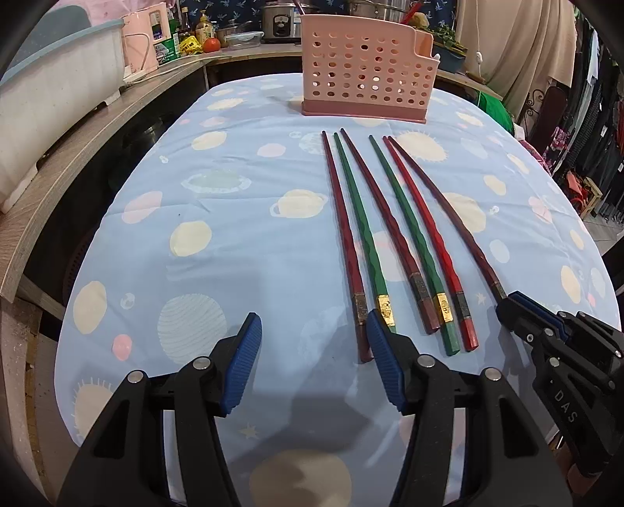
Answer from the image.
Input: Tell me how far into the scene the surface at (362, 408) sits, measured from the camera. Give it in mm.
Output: 104 mm or so.
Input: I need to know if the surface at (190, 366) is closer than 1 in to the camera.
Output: No.
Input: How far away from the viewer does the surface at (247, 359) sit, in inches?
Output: About 3.8 in.
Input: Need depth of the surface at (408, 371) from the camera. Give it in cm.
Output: 7.3 cm.
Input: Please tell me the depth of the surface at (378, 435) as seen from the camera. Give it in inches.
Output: Maybe 3.7 in.
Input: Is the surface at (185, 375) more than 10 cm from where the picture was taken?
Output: No.
